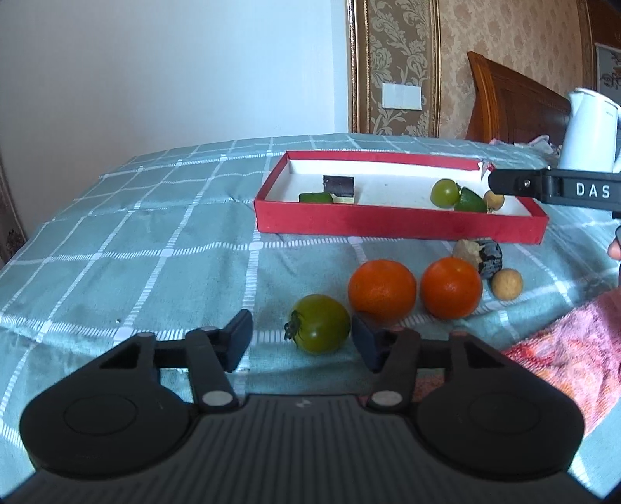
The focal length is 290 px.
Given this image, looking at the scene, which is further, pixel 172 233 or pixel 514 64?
pixel 514 64

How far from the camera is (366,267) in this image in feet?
0.565

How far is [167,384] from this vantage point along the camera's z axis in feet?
0.443

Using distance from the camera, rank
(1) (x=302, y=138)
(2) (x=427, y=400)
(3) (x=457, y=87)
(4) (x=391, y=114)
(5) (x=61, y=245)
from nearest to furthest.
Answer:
(2) (x=427, y=400)
(5) (x=61, y=245)
(1) (x=302, y=138)
(4) (x=391, y=114)
(3) (x=457, y=87)

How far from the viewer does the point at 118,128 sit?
69.6 cm

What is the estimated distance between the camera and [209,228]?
0.931 ft

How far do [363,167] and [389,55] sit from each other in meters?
0.658

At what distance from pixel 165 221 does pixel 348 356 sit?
0.831 ft

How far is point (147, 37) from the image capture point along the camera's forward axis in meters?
0.590

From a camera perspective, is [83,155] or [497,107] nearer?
[83,155]

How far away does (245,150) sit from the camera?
567 millimetres

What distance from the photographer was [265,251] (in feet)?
0.813

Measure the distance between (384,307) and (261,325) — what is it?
0.249 feet

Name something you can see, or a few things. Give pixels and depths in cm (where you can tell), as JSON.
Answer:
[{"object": "tray", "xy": [388, 225], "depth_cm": 24.9}, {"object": "green tomato", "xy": [320, 324], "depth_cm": 14.4}, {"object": "pink towel", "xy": [575, 349]}, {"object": "longan", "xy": [507, 284], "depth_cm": 17.1}, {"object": "white kettle", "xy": [590, 132]}]

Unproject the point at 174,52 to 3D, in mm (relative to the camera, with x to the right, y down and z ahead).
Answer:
(-377, -565, 645)

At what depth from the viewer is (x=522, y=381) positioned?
0.177ft

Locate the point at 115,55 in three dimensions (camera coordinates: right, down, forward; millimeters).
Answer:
(-554, -561, 577)

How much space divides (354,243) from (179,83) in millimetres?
772
